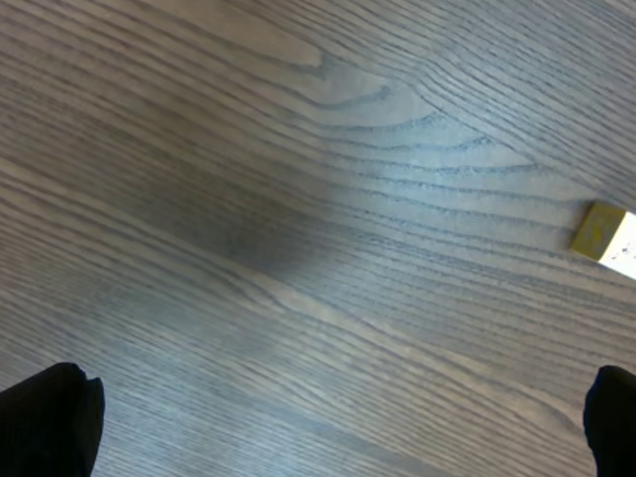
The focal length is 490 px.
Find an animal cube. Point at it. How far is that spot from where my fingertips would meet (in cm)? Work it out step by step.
Where the fingertips would meet: pixel (322, 394), depth ≈ 9.5 cm
Animal cube: pixel (620, 240), depth ≈ 25.0 cm
Ahead = object depth − fingertip depth = 25.0 − 9.5 = 15.5 cm
Right of the fingertips ≈ 15.2 cm
Down from the fingertips ≈ -2.4 cm
Straight-line distance = √(ahead² + right² + down²) = √(15.5² + 15.2² + (-2.4)²) = 21.8 cm
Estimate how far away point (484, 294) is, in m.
0.28
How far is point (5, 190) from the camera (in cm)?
25.7
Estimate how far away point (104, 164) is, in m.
0.26
